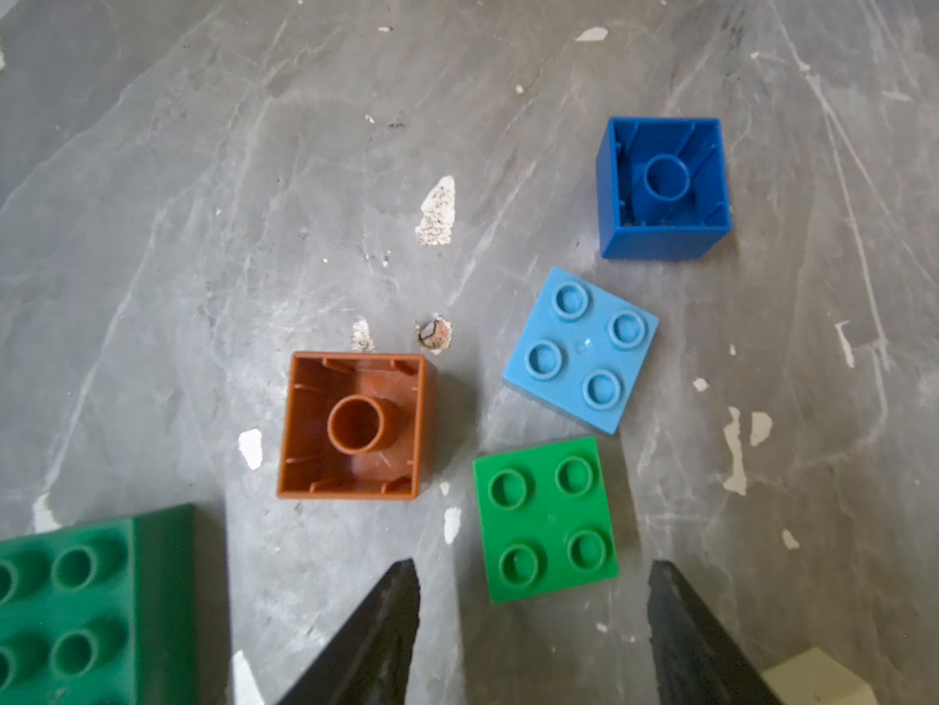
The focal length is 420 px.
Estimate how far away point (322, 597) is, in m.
0.115
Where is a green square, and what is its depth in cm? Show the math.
Location: (542, 499)
Edge pixels: (481, 531), (608, 508)
Span in the image = sqrt((608 - 481)**2 + (531 - 508)**2) = 129 px
True span ~ 3.2 cm
Depth = focal length * true span / span in the image = 420 * 3.2 / 129 = 10.4 cm
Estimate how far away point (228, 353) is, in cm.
12.5
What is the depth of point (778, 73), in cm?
15.4
